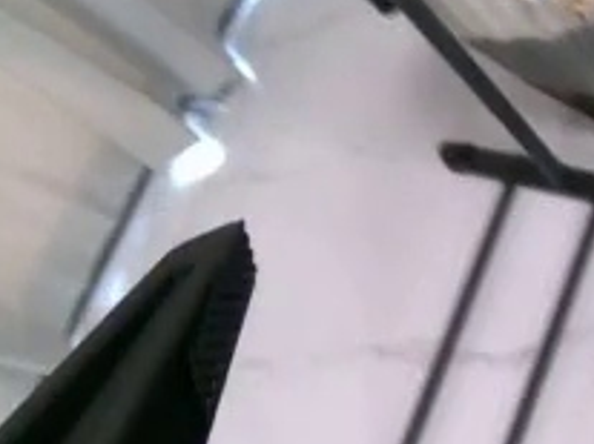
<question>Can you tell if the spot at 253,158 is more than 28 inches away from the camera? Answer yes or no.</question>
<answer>yes</answer>
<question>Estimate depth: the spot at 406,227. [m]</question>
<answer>1.384 meters</answer>
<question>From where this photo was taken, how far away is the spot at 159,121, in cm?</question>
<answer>164.0 centimeters</answer>
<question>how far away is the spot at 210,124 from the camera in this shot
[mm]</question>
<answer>1713 millimeters</answer>
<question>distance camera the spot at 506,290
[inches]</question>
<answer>48.8 inches</answer>
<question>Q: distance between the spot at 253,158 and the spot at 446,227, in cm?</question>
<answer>41.0 centimeters</answer>
